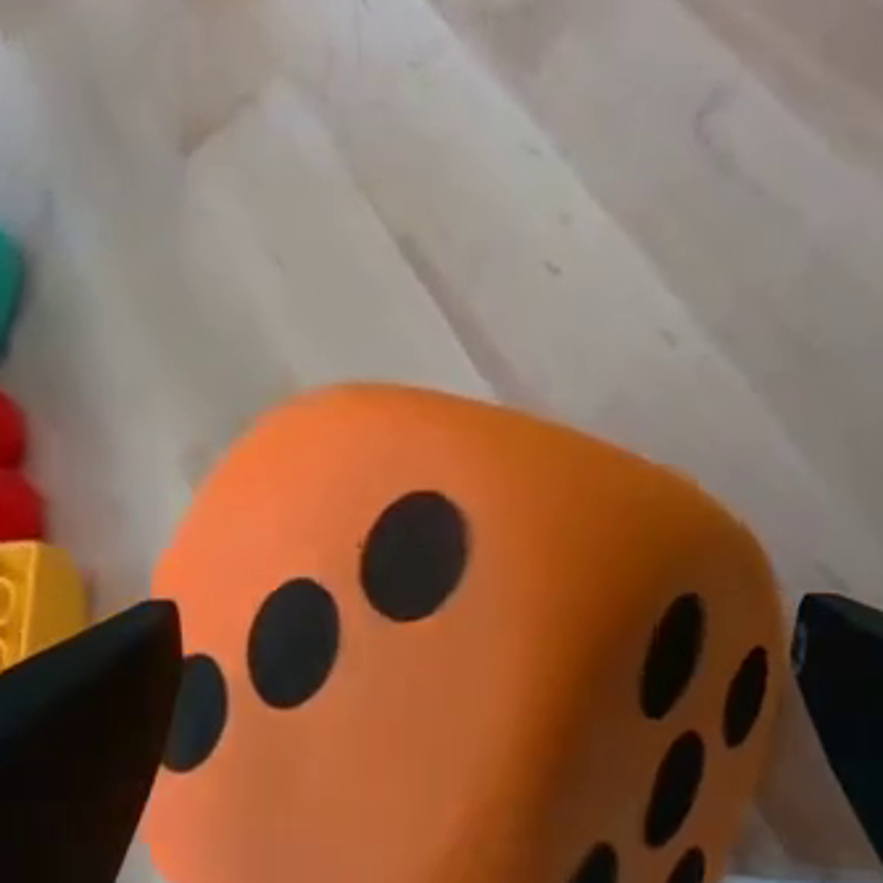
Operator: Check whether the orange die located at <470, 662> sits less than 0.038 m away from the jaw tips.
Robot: yes
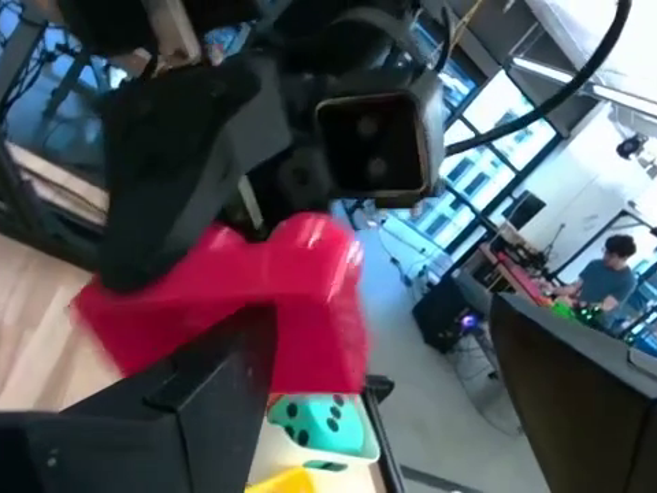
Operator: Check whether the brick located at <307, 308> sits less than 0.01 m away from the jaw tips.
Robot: no
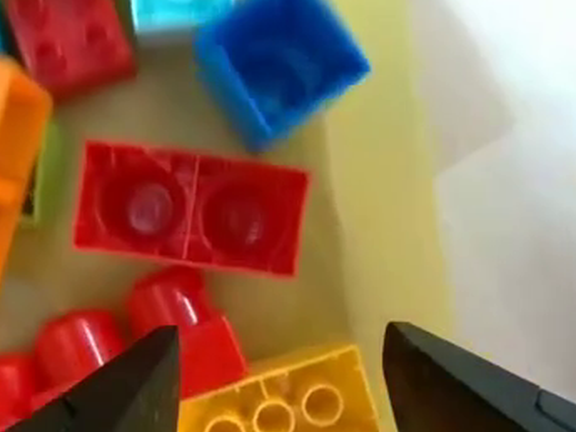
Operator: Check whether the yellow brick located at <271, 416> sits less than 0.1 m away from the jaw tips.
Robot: yes
